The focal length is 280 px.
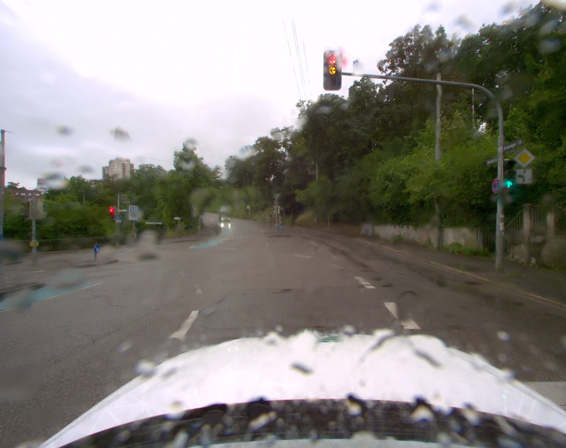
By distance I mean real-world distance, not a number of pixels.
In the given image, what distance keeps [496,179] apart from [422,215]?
9.15m

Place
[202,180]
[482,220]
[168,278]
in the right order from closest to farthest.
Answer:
[168,278]
[482,220]
[202,180]

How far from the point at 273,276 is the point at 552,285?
7.06 m

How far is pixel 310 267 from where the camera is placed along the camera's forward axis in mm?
10070

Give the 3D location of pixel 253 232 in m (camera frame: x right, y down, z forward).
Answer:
(-3.51, 0.98, 35.85)

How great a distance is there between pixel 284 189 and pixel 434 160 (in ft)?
129

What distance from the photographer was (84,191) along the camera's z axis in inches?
2811

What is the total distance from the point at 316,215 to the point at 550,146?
33888mm

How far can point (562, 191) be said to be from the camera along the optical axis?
725 centimetres

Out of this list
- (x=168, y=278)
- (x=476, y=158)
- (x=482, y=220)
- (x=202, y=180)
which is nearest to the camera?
(x=168, y=278)

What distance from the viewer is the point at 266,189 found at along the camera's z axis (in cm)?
5714

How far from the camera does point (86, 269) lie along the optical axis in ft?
44.6

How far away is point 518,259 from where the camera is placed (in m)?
8.88

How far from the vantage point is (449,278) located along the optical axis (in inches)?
302

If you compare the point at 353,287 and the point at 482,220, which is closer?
the point at 353,287

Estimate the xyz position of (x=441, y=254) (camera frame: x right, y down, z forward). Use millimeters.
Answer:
(7243, 1340, 12108)

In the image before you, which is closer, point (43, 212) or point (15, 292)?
point (15, 292)

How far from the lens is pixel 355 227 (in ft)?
101

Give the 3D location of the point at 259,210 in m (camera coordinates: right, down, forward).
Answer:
(-5.28, -3.10, 69.90)

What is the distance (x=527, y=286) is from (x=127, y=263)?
48.7 ft

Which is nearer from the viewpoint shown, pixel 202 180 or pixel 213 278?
pixel 213 278

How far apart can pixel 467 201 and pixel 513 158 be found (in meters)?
2.83

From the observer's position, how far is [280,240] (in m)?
22.9
